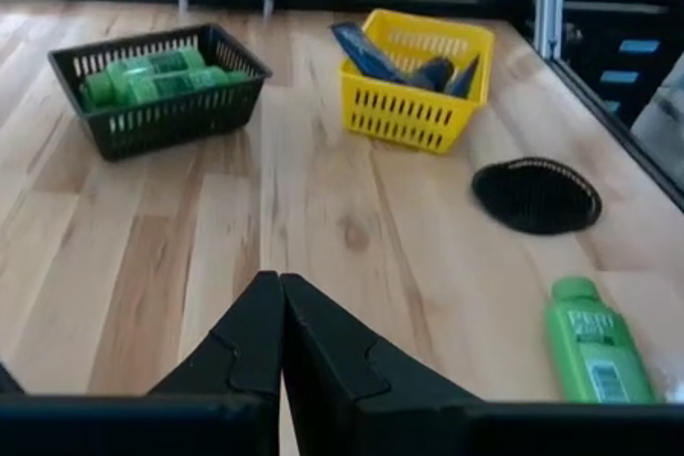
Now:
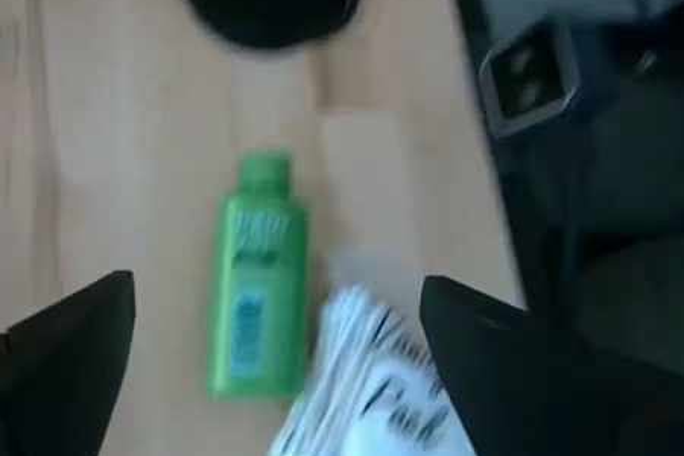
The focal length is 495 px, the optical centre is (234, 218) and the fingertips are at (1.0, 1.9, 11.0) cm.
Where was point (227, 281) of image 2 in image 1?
[576, 354]
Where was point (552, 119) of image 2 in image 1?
out of view
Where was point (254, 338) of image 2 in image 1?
[617, 392]
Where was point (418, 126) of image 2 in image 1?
out of view
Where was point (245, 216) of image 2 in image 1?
[575, 313]
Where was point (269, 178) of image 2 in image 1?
[583, 294]
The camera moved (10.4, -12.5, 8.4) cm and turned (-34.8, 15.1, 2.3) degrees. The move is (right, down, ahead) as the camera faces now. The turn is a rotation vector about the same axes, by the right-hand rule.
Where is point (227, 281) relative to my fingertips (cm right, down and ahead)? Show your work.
Match in image 1: (576, 354)
Lens distortion: small
Corrected for the turn = (576, 354) rotated by (34.8, -15.1, -2.3) degrees = (413, 34)
Parallax in y = 34 - 281 = -247 px
Pixels from centre = 34 - 218 = -184 px
Depth = (focal length * move down - pixels from centre * move ahead) / parallax = (495 * (-12.5) - (-184) * 8.4) / (-247) = (-6187.5 - (-1545.6)) / (-247) = -4641.9 / (-247) = 18.8 cm
Right of the camera = (x - centre x) * depth / focal length = (227 - 234) * 18.8 / 495 = -0.3 cm
Down from the camera = (y - centre y) * depth / focal length = (281 - 218) * 18.8 / 495 = 2.4 cm
Offset = (right, down, depth) - fingertips = (-0.3, 2.4, 18.8) - (1.0, 1.9, 11.0) = (-1.3, 0.5, 7.8) cm
Between the fingers? no
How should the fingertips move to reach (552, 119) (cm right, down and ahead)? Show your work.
Match in image 1: out of view, so can't triangulate
Depth: about 22.6 cm
Right of the camera: about 14.7 cm
Down from the camera: about -4.6 cm
Offset = (right, down, depth) - fingertips = (14.7, -4.6, 22.6) - (1.0, 1.9, 11.0) = (13.7, -6.5, 11.6) cm
Between the fingers? no
